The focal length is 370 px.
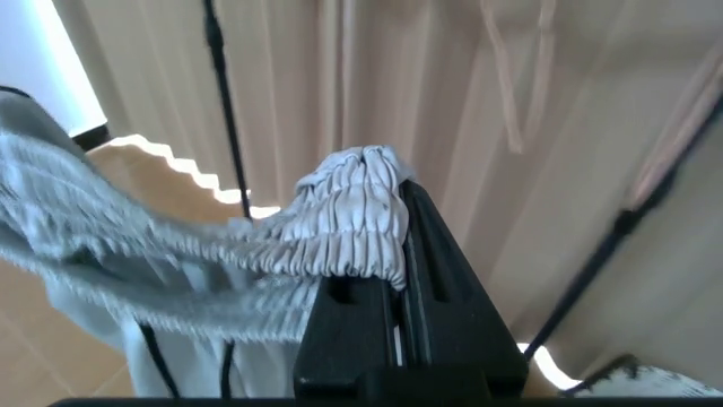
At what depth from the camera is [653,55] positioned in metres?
0.564

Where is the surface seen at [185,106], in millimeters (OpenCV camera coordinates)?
(-530, -297, 1127)

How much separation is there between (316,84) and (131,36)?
24.10 inches

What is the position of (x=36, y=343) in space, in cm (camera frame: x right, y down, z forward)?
(-90.0, 39.1, 101.9)

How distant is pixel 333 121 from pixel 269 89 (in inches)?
7.48

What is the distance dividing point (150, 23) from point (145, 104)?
0.329 m

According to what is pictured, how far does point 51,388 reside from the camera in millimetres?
945

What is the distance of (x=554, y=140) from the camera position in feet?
2.332

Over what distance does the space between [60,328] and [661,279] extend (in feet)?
5.140

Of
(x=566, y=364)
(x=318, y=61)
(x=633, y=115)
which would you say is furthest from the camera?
(x=566, y=364)

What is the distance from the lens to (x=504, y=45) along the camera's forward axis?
2.109 feet

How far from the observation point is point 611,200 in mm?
738

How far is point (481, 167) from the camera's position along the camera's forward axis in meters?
0.824

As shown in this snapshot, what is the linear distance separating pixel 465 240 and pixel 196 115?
884mm

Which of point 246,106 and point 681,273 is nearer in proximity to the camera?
point 681,273

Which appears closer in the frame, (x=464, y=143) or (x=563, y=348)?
(x=464, y=143)

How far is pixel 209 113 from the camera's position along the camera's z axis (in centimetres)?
110.9

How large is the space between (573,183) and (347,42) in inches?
21.69

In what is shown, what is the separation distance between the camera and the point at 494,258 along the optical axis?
97.9 cm

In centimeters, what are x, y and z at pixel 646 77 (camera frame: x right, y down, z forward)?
(46.4, -20.2, 58.4)

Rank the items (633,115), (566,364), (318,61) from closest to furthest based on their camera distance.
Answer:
(633,115), (318,61), (566,364)

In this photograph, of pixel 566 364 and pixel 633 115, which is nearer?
pixel 633 115

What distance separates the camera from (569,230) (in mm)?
826
